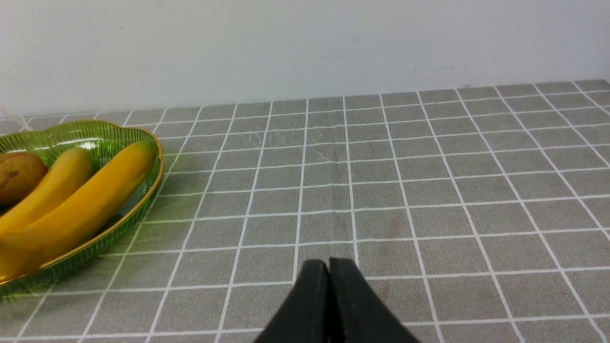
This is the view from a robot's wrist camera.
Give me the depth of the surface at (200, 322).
Approximately 293 mm
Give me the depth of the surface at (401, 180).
Approximately 413 mm
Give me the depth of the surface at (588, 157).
Approximately 417 mm
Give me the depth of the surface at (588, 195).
Approximately 372 mm
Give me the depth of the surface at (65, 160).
Approximately 430 mm
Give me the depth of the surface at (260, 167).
Approximately 453 mm
